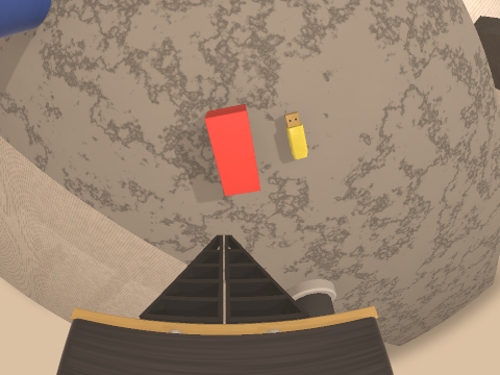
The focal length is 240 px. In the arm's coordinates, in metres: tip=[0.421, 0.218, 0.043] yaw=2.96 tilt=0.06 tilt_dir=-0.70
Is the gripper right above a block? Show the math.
Block: pixel (233, 149)
Going straight down, the gripper lands at: (229, 153)
Offset right in the image ≈ 0.003 m
Offset up in the image ≈ 0.004 m
Image right, in the arm's axes = (cos(yaw), sin(yaw)) = (cos(2.96), sin(2.96)) = (-0.984, 0.181)
Image up, in the arm's axes = (-sin(yaw), cos(yaw)) = (-0.181, -0.984)
Move = offset right * image right + offset up * image up = 0.003 * (-0.984, 0.181) + 0.004 * (-0.181, -0.984) = (-0.004, -0.003) m
Goal = tip + move = (0.421, 0.218) + (-0.004, -0.003) = (0.417, 0.215) m
Distance to move = sqrt((-0.004)^2 + (-0.003)^2) = 0.005 m
Lined up (within 0.02 m)? 0.005 < 0.02, so yes
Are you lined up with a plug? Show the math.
Plug: pixel (296, 135)
Going straight down, the gripper lands at: (229, 153)
Offset right in the image ≈ 0.061 m
Offset up in the image ≈ 0.013 m
Image right, in the arm's axes = (cos(yaw), sin(yaw)) = (cos(2.96), sin(2.96)) = (-0.984, 0.181)
Image up, in the arm's axes = (-sin(yaw), cos(yaw)) = (-0.181, -0.984)
Move = offset right * image right + offset up * image up = 0.061 * (-0.984, 0.181) + 0.013 * (-0.181, -0.984) = (-0.062, -0.002) m
Goal = tip + move = (0.421, 0.218) + (-0.062, -0.002) = (0.359, 0.216) m
Distance to move = sqrt((-0.062)^2 + (-0.002)^2) = 0.062 m
Lined up (within 0.02 m)? 0.062 >= 0.02, so no
